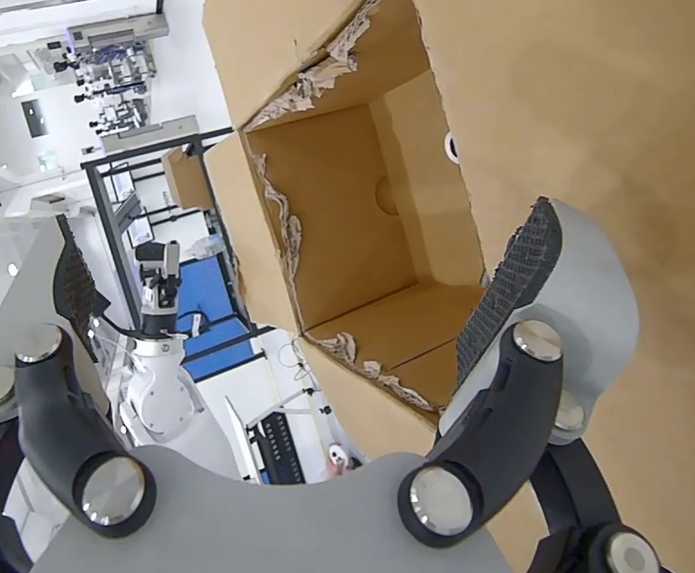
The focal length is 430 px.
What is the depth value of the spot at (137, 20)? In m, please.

3.999 m

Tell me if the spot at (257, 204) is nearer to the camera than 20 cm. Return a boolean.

False

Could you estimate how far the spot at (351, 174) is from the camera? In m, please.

0.478 m

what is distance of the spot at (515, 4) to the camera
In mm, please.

128 mm

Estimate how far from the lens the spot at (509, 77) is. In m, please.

0.143 m

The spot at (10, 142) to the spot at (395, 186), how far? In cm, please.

663.5 cm

